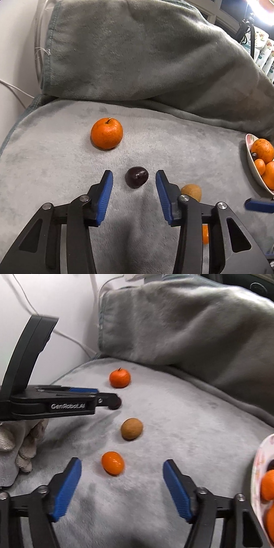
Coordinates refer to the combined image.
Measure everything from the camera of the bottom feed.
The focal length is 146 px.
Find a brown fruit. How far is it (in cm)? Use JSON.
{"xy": [131, 428], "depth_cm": 18.2}
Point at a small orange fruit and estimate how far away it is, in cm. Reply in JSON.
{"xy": [113, 463], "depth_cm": 15.4}
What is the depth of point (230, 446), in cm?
15.6
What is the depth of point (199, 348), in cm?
20.2
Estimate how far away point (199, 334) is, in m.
0.181
